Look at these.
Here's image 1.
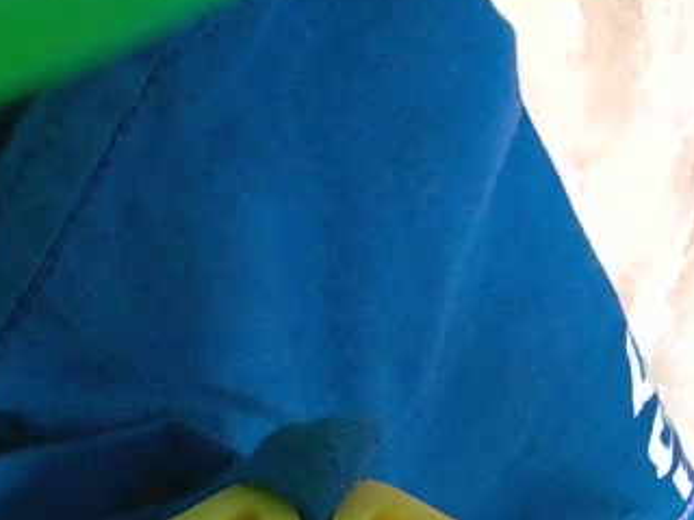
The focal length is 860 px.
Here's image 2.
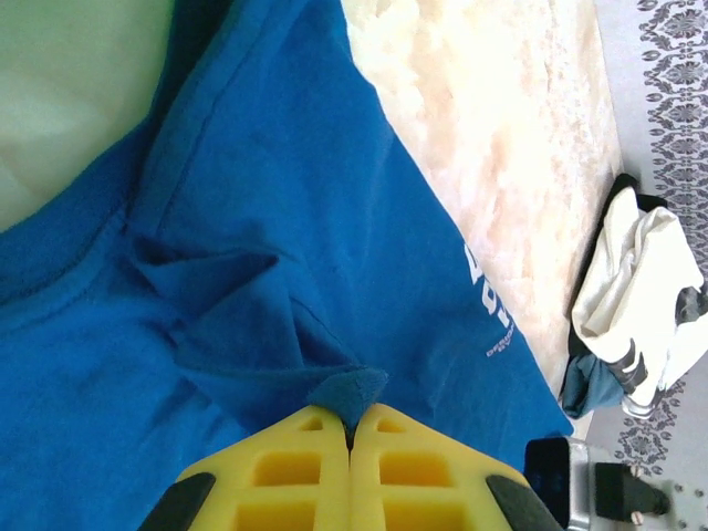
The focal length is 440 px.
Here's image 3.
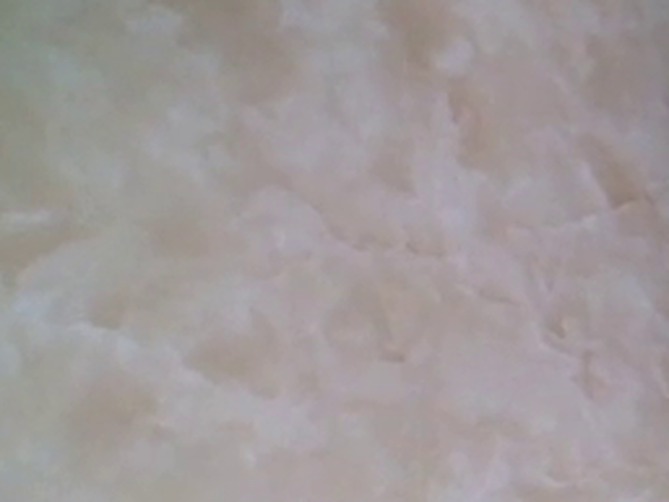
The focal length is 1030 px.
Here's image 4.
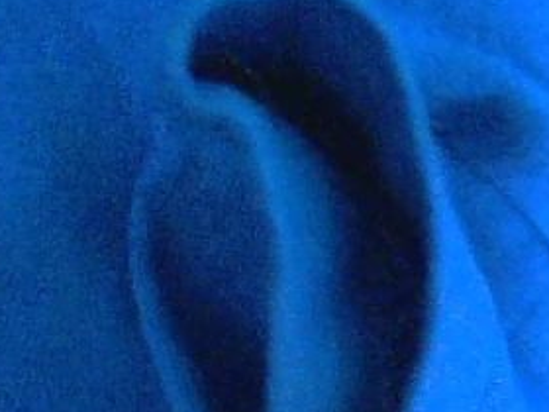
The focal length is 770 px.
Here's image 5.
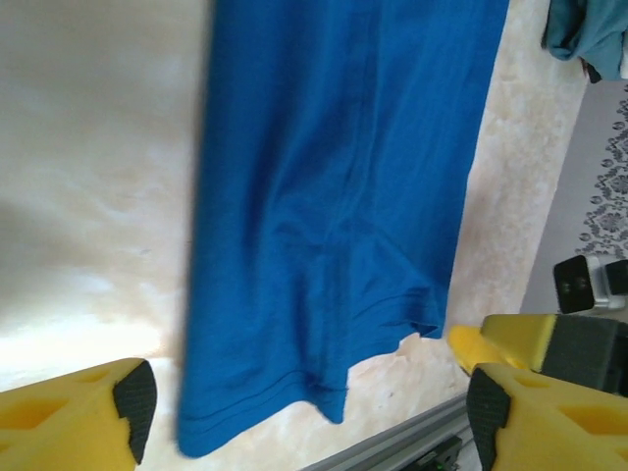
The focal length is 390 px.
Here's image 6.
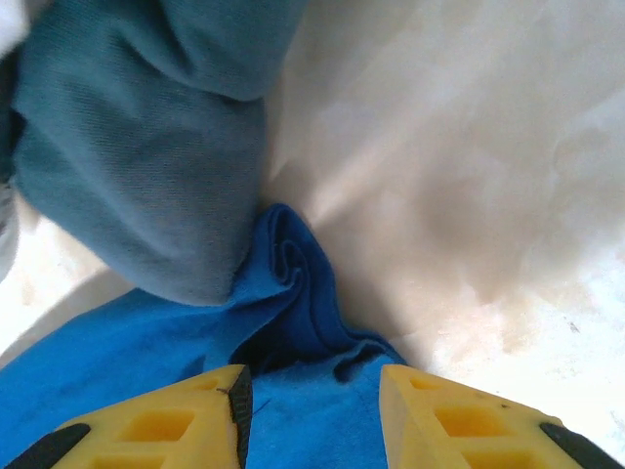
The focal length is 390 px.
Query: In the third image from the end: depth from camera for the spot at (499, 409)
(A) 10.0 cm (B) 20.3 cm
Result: (A) 10.0 cm
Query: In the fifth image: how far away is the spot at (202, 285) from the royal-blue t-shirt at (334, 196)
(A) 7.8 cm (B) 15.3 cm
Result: (A) 7.8 cm
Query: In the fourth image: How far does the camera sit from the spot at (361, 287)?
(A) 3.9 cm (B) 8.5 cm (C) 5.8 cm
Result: (B) 8.5 cm
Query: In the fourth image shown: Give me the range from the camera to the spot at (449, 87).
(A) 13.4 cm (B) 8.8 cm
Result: (B) 8.8 cm
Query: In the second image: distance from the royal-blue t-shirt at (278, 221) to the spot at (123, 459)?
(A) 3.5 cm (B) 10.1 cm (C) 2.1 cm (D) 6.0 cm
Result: (B) 10.1 cm
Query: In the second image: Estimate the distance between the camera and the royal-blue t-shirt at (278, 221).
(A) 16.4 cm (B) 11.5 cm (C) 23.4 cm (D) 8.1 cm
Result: (A) 16.4 cm
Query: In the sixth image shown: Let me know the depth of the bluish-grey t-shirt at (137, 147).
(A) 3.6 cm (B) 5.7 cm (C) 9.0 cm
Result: (C) 9.0 cm
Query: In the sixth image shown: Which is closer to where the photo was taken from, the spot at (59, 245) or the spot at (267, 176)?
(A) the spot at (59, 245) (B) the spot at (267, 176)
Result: (B) the spot at (267, 176)
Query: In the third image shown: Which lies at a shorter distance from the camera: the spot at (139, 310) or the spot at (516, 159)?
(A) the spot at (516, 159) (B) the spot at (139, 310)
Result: (B) the spot at (139, 310)
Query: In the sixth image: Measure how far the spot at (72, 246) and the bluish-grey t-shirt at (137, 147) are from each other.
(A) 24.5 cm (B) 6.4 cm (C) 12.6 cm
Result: (C) 12.6 cm
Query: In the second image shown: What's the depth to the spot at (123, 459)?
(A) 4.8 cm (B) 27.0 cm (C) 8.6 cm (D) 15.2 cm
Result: (D) 15.2 cm
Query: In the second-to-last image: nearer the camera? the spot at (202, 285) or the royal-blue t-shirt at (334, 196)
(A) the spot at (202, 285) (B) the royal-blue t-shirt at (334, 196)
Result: (A) the spot at (202, 285)
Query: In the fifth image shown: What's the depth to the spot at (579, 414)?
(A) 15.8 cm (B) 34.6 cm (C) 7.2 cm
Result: (C) 7.2 cm
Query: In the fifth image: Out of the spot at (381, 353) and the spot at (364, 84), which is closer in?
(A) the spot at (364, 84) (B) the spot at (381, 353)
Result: (A) the spot at (364, 84)
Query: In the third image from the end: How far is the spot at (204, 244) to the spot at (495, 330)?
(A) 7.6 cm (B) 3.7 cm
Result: (B) 3.7 cm
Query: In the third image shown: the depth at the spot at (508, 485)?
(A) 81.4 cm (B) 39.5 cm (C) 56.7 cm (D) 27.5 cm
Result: (B) 39.5 cm
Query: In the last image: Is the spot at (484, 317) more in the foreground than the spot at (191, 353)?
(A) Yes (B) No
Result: (A) Yes
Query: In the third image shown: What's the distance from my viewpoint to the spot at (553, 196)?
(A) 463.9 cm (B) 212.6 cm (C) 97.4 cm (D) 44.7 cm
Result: (D) 44.7 cm
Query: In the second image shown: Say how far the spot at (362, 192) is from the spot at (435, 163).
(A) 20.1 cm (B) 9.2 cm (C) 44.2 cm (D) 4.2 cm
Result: (B) 9.2 cm
